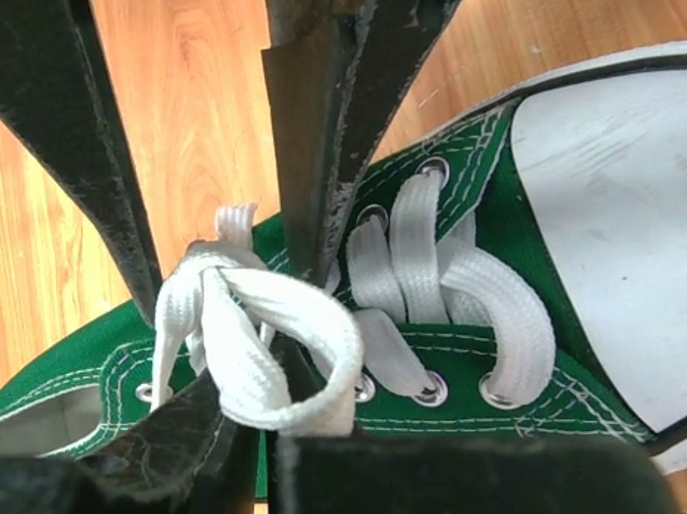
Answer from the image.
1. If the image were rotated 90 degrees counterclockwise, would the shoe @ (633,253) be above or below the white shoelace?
Above
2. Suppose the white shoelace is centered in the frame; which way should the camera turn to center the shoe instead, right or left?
Right
